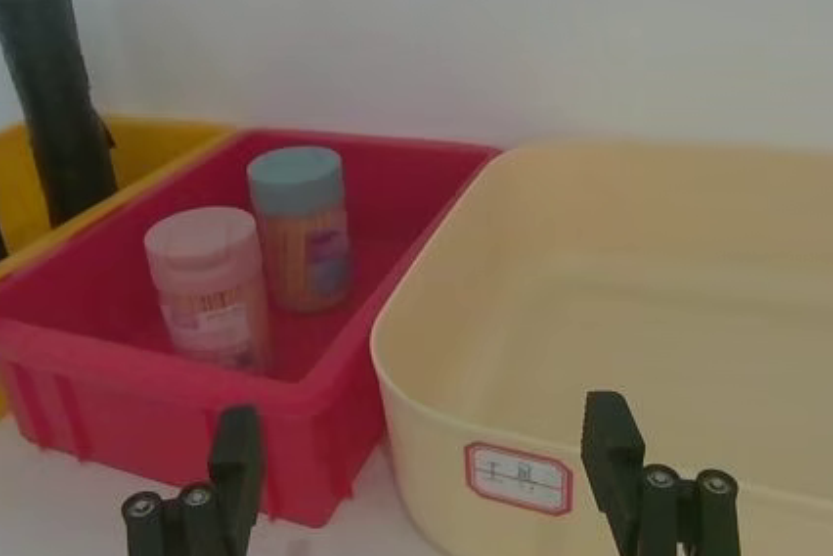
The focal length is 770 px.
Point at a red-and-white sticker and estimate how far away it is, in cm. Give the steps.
Location: (517, 478)
Endpoints: (466, 465), (572, 492)
Apparent span = √((572 − 466)² + (492 − 465)²) = 109 px
Actual span ≈ 3.2 cm
Distance from the camera = focal length × actual span ÷ apparent span = 770 × 3.2 ÷ 109 = 22.6 cm
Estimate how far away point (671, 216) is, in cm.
41.5
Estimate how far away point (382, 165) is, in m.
0.458
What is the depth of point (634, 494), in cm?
14.9
